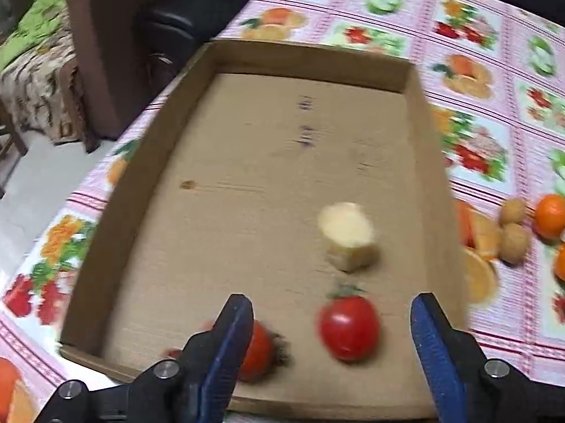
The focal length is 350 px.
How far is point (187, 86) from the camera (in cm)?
27.7
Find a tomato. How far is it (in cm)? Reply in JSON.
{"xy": [348, 330], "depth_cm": 16.2}
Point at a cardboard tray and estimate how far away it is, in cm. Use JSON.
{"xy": [434, 202], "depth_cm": 23.0}
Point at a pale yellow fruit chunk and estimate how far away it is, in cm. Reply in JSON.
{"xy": [348, 233], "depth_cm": 19.6}
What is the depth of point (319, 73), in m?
0.335
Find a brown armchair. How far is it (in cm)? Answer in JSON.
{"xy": [122, 9], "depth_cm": 93.9}
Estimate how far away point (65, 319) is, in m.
0.138
